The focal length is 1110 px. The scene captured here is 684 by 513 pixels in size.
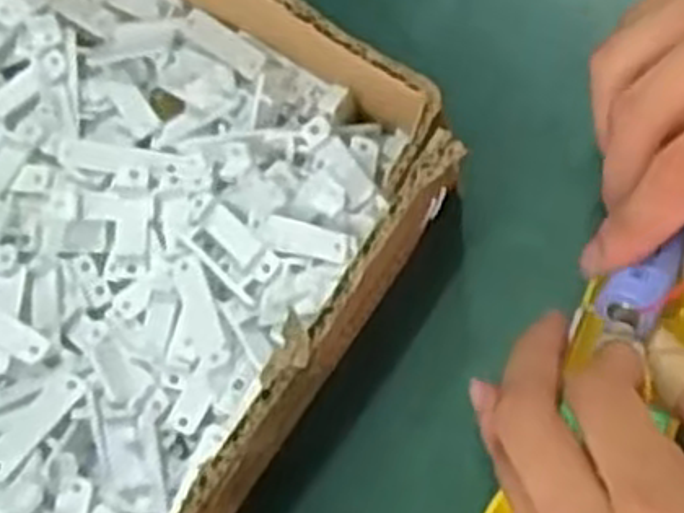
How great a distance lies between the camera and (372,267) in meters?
0.302

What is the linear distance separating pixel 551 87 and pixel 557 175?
32 millimetres

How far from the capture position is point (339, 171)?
1.154 ft

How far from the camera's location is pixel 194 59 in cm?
37.9

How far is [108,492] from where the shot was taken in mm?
356

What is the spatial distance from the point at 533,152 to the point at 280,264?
0.094m

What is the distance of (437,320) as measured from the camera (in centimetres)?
37.2

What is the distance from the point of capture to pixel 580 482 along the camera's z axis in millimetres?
277

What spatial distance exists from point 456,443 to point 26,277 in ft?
0.477

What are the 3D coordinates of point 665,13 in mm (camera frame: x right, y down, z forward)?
(92, -69, 305)

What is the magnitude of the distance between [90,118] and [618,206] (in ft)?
0.605

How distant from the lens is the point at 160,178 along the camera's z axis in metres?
0.380

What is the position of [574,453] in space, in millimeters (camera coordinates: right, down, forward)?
(60, 51, 282)

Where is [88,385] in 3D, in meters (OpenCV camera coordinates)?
(-0.074, 0.039, 0.365)

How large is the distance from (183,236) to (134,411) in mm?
55

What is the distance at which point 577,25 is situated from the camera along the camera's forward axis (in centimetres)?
38.5

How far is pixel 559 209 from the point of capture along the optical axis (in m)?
0.374
